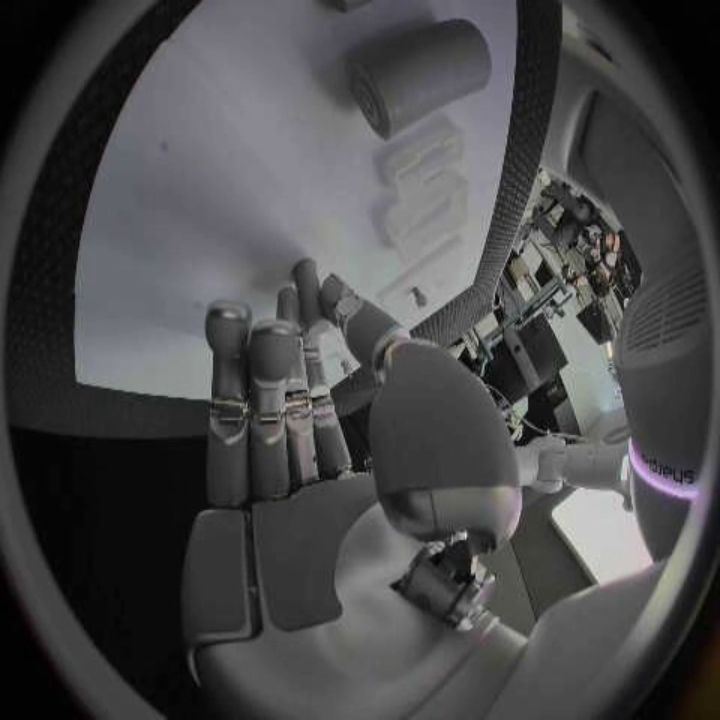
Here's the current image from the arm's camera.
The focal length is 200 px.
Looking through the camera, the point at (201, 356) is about 5.9 in away.
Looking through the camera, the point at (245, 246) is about 3.7 in away.
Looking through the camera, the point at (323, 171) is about 3.5 in away.
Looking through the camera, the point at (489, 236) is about 9.2 in away.
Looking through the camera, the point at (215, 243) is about 3.2 in away.
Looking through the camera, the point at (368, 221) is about 5.1 in away.
